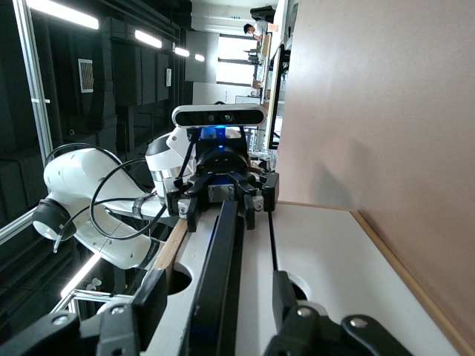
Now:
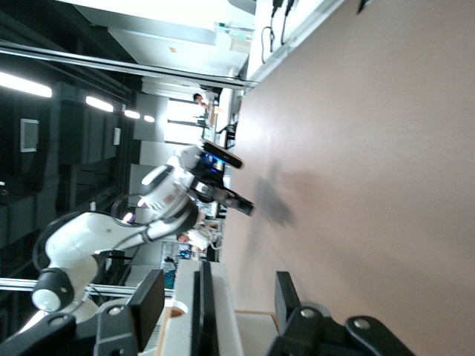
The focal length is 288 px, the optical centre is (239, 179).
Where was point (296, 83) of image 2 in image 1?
out of view
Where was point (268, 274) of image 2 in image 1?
[340, 166]
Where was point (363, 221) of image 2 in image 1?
out of view
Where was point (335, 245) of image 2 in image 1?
out of view
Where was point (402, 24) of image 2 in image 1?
out of view
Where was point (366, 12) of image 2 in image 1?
out of view
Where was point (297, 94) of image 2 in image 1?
out of view
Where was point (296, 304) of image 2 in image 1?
on the gripper
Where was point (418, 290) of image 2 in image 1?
out of view
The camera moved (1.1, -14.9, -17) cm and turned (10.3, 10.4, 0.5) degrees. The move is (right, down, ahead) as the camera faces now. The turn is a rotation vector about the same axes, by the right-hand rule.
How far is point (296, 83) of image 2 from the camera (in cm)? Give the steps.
Same point in image 1: out of view, so can't triangulate
Depth ≈ 57.8 cm
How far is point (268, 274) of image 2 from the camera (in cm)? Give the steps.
Same point in image 1: (340, 166)
Lens distortion: small
Corrected for the turn = (340, 166) rotated by (-10.3, -10.4, -0.5) degrees = (285, 217)
Parallax in y = 217 - 274 = -57 px
Pixels from centre = 217 - 179 = 38 px
Depth = (focal length * move down - pixels from centre * move ahead) / parallax = (288 * (-14.9) - 38 * (-17)) / (-57) = (-4291.2 - (-646)) / (-57) = -3645.2 / (-57) = 64.0 cm
